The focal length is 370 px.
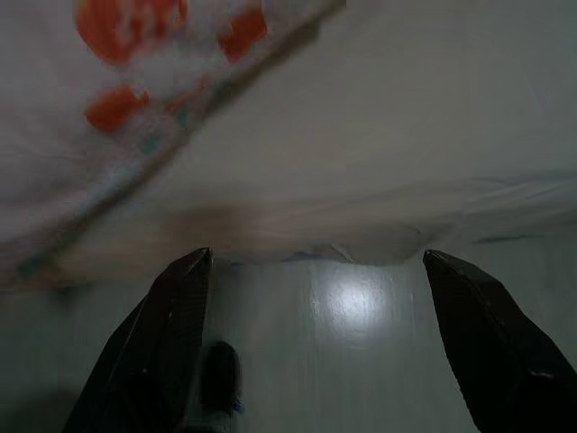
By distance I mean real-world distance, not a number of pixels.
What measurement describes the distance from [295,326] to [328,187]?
0.46 m

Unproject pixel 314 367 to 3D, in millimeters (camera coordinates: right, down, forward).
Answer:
(47, 278, 656)

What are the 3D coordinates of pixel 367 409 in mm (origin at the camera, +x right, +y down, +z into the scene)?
(140, 345, 640)

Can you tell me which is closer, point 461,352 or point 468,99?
point 461,352

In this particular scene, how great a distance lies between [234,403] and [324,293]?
24.9 cm

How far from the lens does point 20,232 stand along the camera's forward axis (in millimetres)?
197

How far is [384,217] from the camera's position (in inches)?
11.23

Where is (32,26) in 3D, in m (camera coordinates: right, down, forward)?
(-0.117, -0.085, 0.168)

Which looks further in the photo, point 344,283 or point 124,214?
point 344,283

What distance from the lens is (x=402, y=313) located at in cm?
67.1

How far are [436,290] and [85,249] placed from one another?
0.28 m

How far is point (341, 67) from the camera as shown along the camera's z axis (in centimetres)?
29.1

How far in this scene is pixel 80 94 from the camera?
0.17 metres

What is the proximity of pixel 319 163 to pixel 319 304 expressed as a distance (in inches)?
18.03

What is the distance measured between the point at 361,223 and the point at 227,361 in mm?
482

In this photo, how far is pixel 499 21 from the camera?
0.29m

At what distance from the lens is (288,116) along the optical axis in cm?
28.3

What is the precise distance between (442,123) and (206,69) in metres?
0.18

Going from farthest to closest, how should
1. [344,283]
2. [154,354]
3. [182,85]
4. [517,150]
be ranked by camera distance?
[344,283]
[517,150]
[182,85]
[154,354]

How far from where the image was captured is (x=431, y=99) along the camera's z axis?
282 millimetres

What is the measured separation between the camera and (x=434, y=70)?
28.8cm

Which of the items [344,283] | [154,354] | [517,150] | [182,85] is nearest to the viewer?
[154,354]

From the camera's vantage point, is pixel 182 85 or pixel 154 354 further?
pixel 182 85
